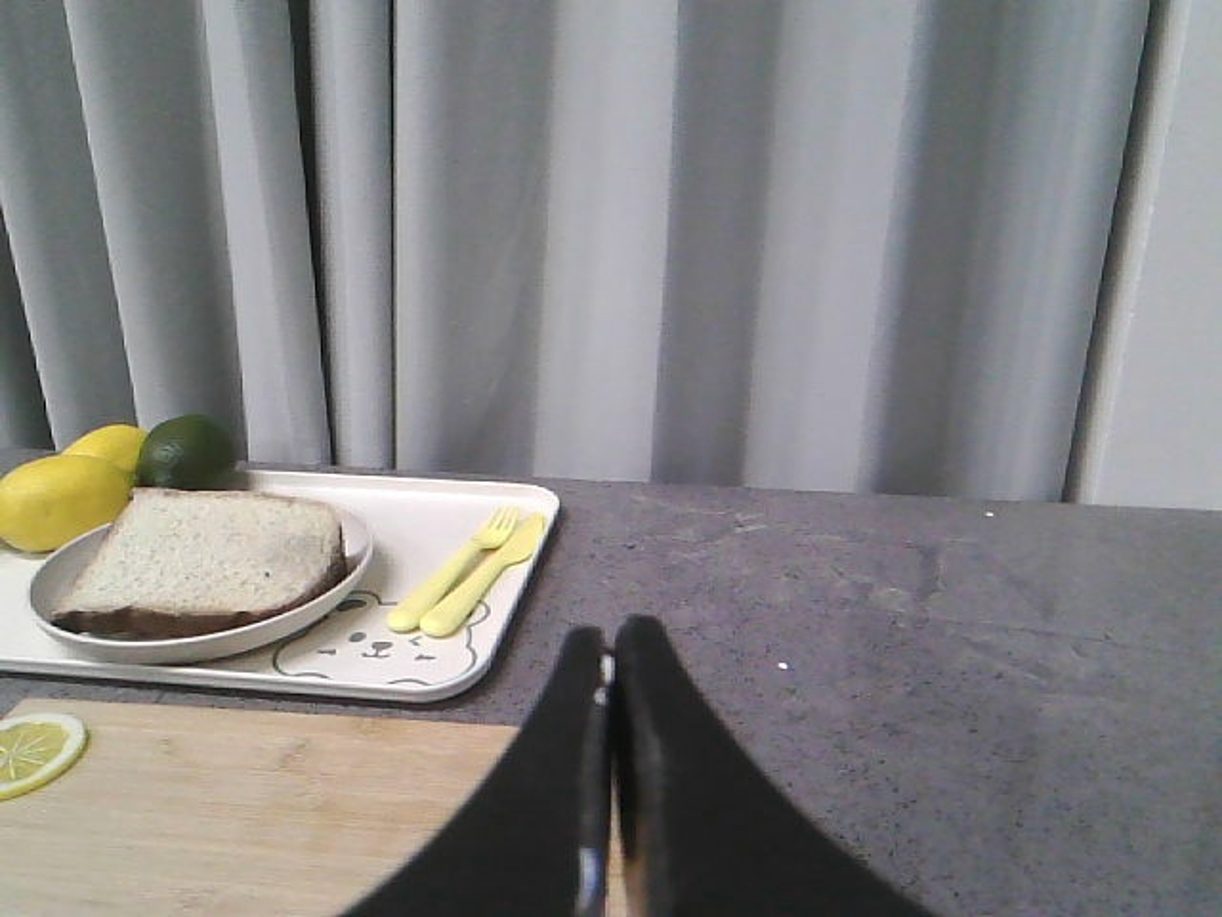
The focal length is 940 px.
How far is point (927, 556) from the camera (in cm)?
65.7
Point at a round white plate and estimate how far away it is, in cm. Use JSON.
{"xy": [58, 574], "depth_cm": 57.4}
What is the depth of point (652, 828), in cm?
7.3
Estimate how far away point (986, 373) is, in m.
0.747
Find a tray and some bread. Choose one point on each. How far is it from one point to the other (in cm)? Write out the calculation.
Tray: pixel (417, 516), depth ~ 70.6 cm
Bread: pixel (193, 562), depth ~ 54.7 cm
Gap in the image plane ~ 9.7 cm
Depth gap = 70.6 - 54.7 = 15.9 cm
Total distance = sqrt(gap in the image plane**2 + depth gap**2) = sqrt(9.7**2 + 15.9**2) = 18.6 cm
